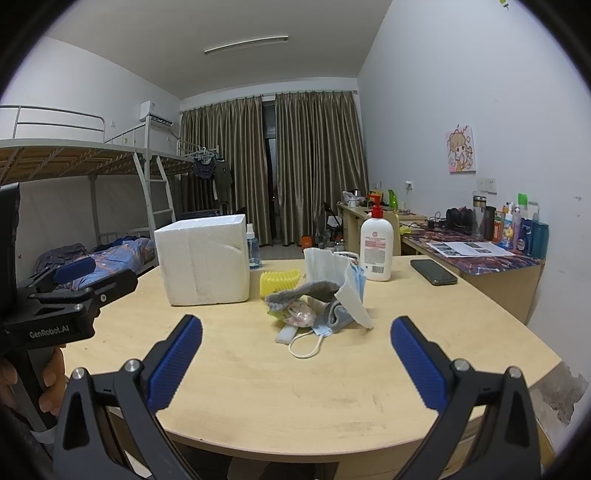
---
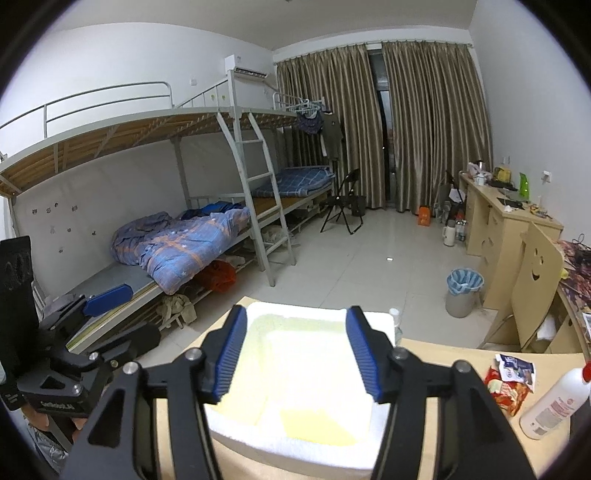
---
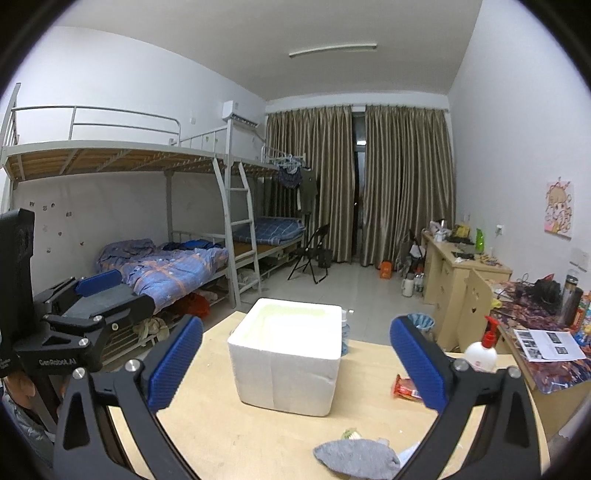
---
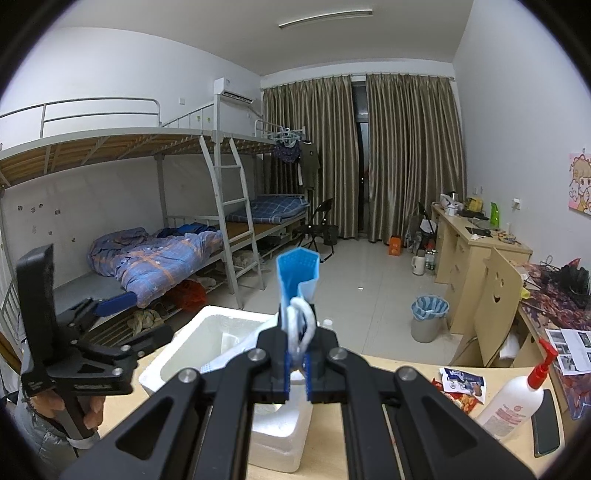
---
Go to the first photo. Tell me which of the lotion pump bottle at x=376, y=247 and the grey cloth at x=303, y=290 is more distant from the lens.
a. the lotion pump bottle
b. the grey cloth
a

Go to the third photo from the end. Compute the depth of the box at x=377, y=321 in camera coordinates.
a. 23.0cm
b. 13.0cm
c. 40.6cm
a

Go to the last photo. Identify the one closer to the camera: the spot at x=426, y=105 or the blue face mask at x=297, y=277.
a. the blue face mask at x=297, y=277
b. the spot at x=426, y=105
a

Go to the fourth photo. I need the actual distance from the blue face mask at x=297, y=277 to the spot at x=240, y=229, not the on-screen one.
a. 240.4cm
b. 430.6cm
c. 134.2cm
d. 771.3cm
a

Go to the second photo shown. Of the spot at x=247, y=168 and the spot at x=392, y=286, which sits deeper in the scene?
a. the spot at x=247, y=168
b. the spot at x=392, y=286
a

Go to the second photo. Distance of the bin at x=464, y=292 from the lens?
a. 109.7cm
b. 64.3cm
a

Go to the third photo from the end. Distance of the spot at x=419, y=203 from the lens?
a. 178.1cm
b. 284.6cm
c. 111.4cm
b

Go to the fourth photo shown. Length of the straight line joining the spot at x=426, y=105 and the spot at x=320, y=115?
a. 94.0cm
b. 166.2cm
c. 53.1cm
b

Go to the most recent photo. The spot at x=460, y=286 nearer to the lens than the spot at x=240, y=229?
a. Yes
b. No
a

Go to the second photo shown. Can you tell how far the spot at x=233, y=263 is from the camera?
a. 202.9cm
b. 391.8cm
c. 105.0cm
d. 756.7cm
a

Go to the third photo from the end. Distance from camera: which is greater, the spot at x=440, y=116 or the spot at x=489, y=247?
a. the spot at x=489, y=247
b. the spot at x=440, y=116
b

